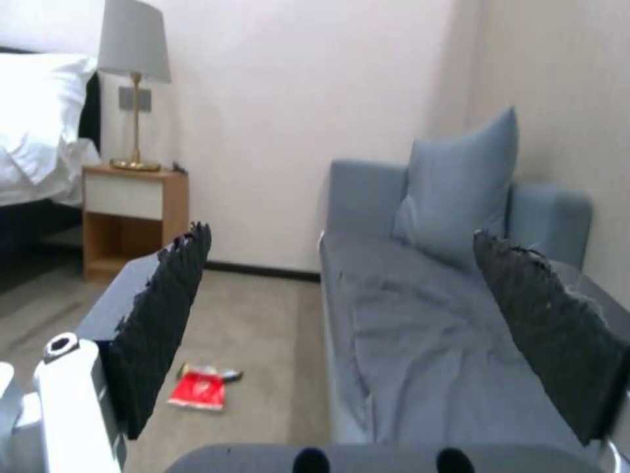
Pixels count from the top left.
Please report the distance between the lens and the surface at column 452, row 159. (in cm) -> about 135.2 cm
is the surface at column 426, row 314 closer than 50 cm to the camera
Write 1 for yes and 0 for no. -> 0
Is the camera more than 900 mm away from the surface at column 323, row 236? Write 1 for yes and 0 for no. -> 1
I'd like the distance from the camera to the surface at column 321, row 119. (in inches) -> about 73.2 in
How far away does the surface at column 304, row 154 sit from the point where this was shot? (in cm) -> about 188.5 cm
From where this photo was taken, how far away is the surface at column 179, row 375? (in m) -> about 1.062 m
